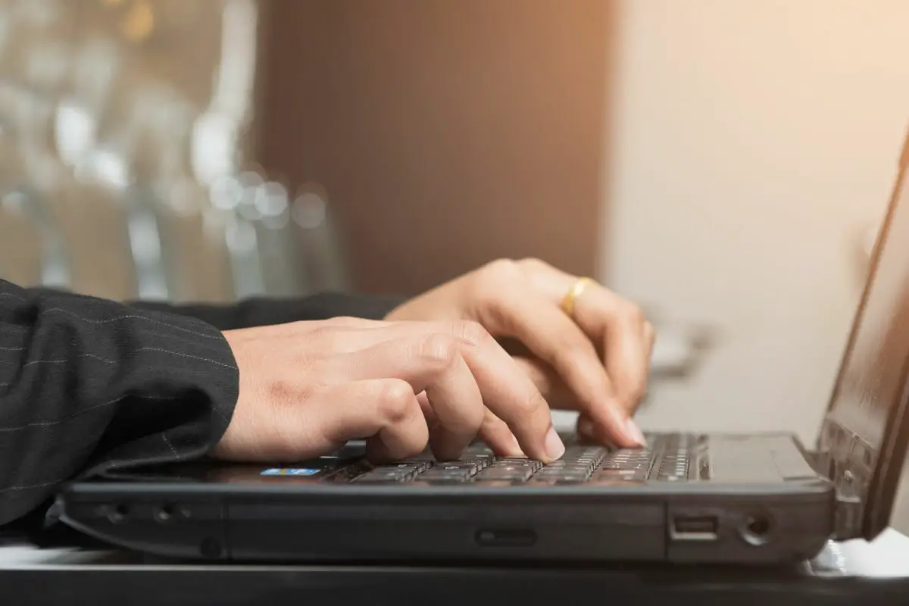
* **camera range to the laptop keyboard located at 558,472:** 47 centimetres.
